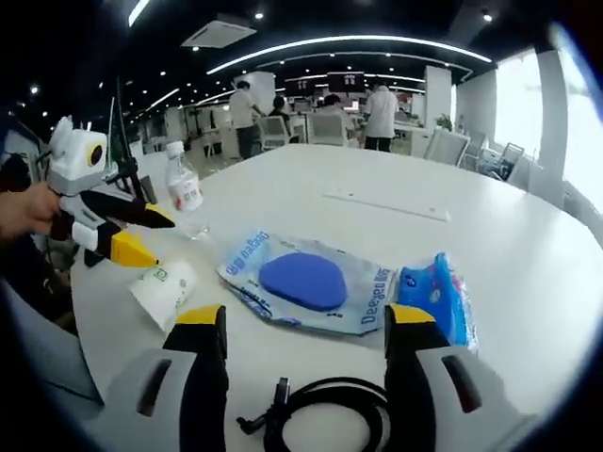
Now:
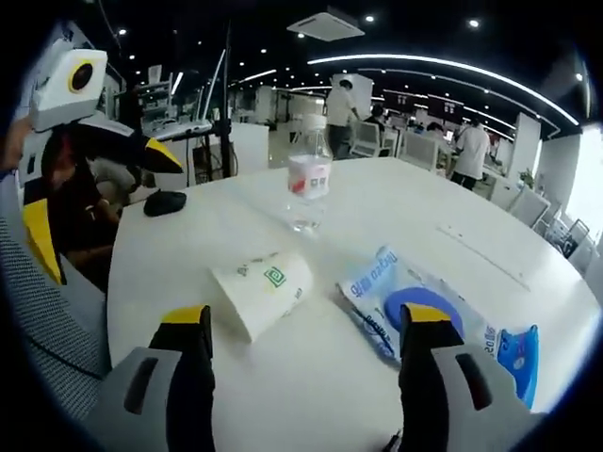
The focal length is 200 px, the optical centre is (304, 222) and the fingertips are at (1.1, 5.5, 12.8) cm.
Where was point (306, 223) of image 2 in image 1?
[199, 230]
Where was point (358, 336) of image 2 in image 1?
[239, 306]
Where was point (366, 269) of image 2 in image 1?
[238, 251]
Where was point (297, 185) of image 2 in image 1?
[177, 203]
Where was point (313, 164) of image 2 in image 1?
[182, 182]
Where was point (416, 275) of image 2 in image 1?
[289, 244]
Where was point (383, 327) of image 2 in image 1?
[257, 293]
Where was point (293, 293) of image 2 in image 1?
[177, 284]
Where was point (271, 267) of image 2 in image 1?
[158, 269]
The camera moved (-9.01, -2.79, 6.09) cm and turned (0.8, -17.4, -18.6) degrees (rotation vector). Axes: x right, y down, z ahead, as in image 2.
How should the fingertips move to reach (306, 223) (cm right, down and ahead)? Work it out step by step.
In image 1: (199, 230)
Lens distortion: too large to triangulate
Depth ≈ 30.8 cm
Right of the camera = (x − centre x) × depth / focal length = (306 − 304) × 30.8 / 200 = 0.3 cm
Down from the camera = (y − centre y) × depth / focal length = (223 − 222) × 30.8 / 200 = 0.2 cm
From the fingertips = (right, down, depth) − fingertips = (0.3, 0.2, 30.8) − (1.1, 5.5, 12.8) = (-0.8, -5.3, 18.0) cm
Between the fingers? no
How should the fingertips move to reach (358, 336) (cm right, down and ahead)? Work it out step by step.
In image 1: (239, 306)
Lens distortion: too large to triangulate
Depth ≈ 16.6 cm
Right of the camera ≈ 5.2 cm
Down from the camera ≈ 11.1 cm
From the fingertips = (right, down, depth) − fingertips = (5.2, 11.1, 16.6) − (1.1, 5.5, 12.8) = (4.1, 5.6, 3.8) cm
Between the fingers? no
